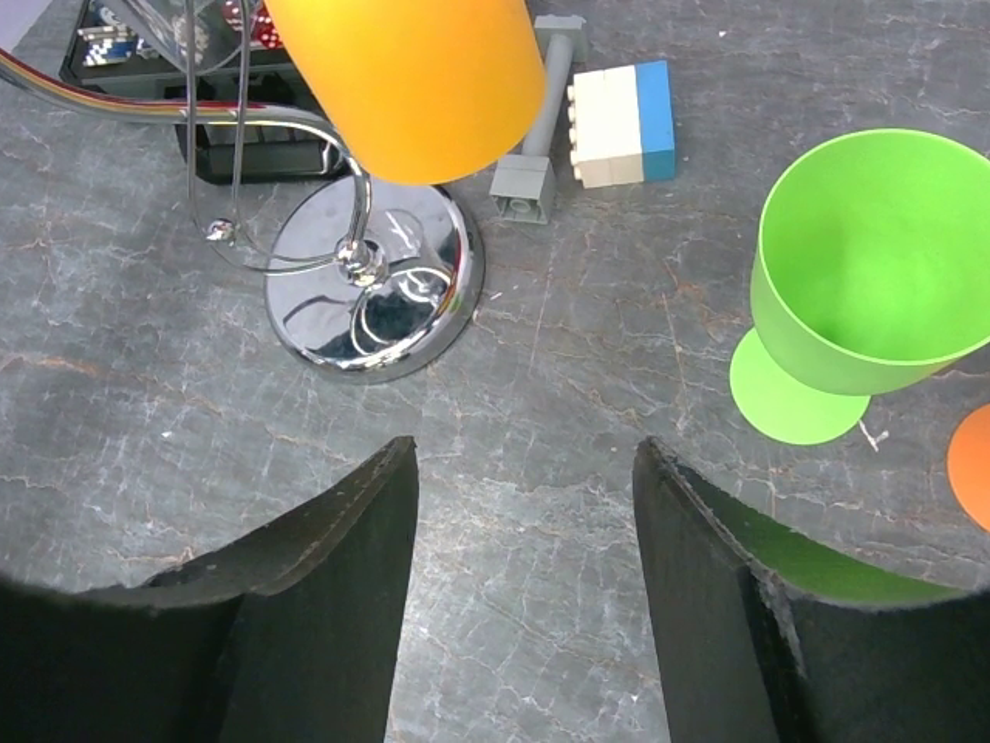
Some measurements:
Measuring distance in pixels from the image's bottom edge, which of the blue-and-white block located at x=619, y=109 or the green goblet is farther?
the blue-and-white block
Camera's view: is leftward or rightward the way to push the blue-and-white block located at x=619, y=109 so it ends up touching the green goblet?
rightward
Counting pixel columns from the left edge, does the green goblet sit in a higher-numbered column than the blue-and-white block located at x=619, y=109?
yes
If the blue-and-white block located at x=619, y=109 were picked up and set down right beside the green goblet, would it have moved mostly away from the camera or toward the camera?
toward the camera
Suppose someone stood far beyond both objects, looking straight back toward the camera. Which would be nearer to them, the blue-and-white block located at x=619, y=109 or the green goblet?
the blue-and-white block
